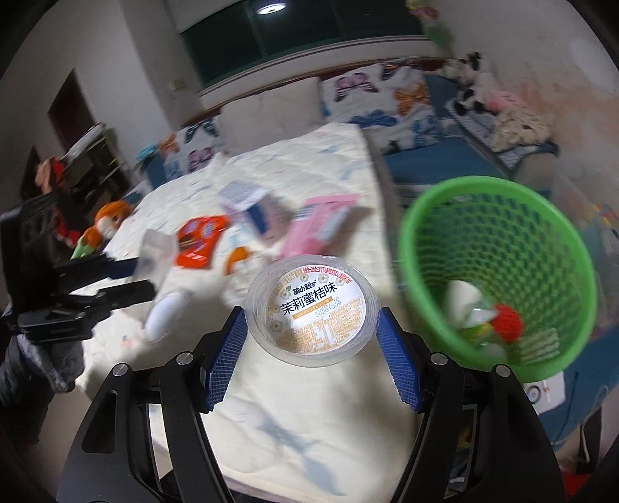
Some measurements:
[request] Say whether the spot at <390, 296> sits closer to the lens than the spot at <277, 296> does. True or false?
[reply] false
[request] Depth estimate for the spot at <252, 103>, please. Report lengths in millimetres.
[reply] 1096 mm
[request] Say whether the spot at <111, 250> is located less than 300 mm from the camera that shot this. True or false?
[reply] false
[request] distance camera the spot at <233, 90>
Report lengths in millimetres.
[reply] 1675 mm
[request] is the spot at <335, 218> nearer to camera compared to the spot at <430, 274>
True or false?
[reply] true
